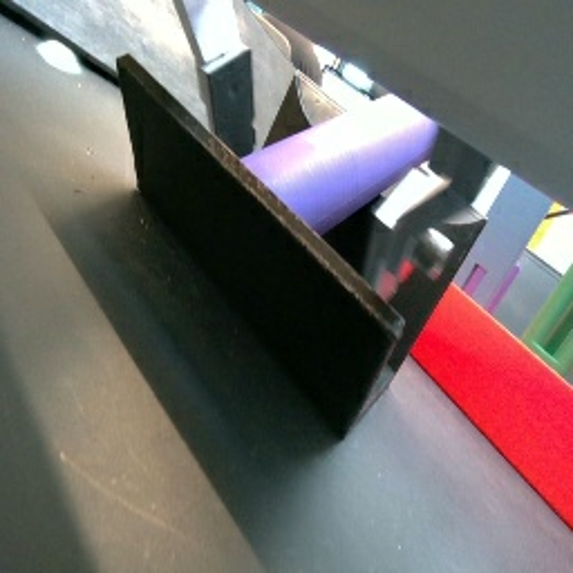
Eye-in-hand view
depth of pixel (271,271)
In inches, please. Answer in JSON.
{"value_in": 4.0}
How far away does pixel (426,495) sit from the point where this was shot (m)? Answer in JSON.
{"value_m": 0.119}
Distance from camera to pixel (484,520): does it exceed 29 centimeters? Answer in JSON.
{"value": false}
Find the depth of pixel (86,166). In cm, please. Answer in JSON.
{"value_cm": 14.0}
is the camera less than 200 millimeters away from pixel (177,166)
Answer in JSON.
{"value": true}
